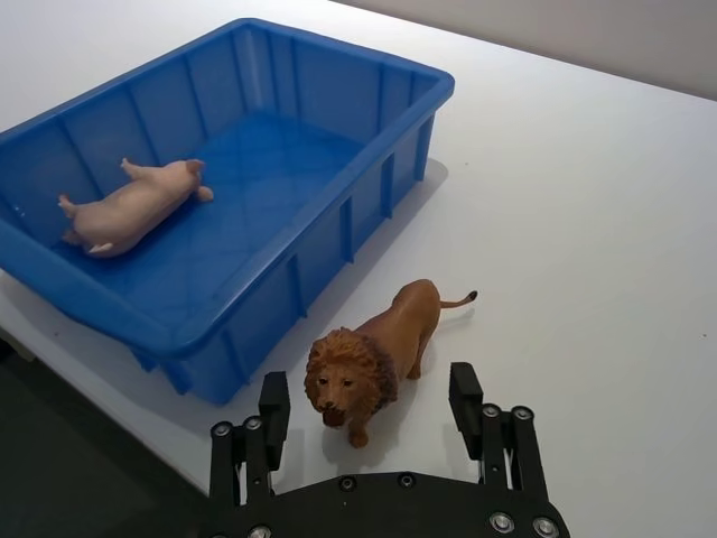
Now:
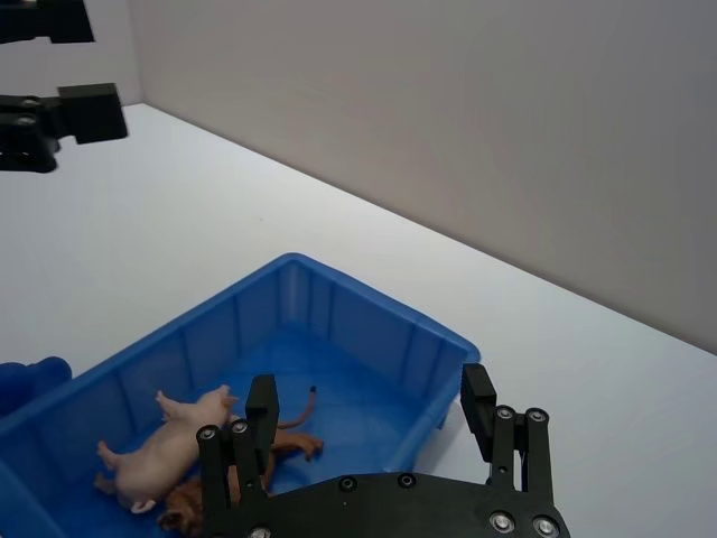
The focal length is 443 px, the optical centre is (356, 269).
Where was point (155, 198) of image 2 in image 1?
[103, 21]
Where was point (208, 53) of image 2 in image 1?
out of view
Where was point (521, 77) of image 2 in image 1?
out of view
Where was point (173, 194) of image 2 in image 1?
[122, 16]
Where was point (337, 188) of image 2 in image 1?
out of view
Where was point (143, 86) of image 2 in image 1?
out of view
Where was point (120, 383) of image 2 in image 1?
[68, 138]
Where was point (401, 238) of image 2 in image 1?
[378, 32]
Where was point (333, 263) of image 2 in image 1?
hidden
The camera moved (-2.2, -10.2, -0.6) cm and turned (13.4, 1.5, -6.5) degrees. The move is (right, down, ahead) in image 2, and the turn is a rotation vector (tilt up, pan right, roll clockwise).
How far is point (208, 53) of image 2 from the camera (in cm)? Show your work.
In image 1: out of view, so can't triangulate
Depth by eye: about 67.8 cm
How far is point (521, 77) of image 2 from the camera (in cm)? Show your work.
In image 1: out of view, so can't triangulate
Depth by eye: about 44.1 cm
